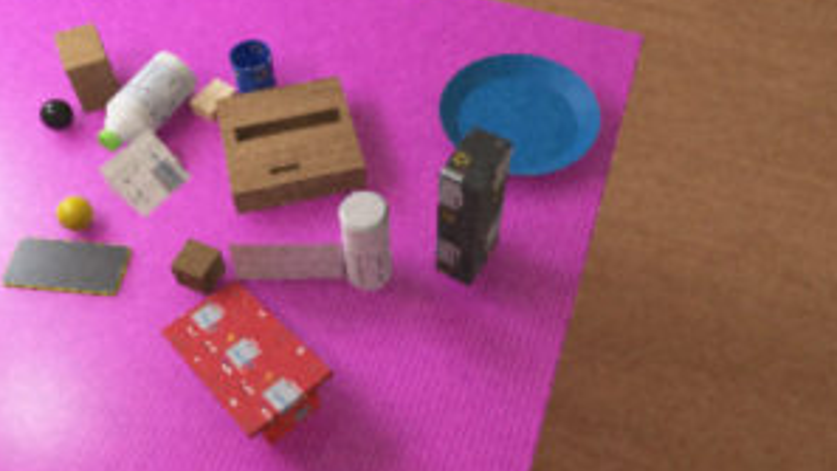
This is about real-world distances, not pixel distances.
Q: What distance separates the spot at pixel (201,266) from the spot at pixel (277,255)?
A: 8.9cm
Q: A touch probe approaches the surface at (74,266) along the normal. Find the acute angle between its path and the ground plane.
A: 90 deg
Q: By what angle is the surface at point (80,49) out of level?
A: 1 deg
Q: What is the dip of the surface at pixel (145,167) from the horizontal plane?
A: 37 deg
